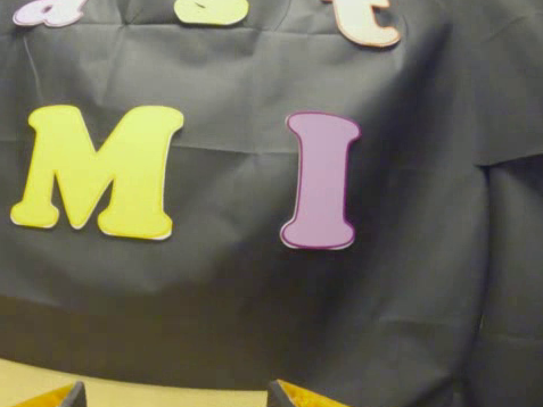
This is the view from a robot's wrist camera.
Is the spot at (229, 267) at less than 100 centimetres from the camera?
yes

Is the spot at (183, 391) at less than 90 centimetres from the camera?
yes

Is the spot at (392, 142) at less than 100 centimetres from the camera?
yes

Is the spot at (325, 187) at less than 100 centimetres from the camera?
yes

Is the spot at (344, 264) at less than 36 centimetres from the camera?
no

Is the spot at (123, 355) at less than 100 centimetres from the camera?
yes

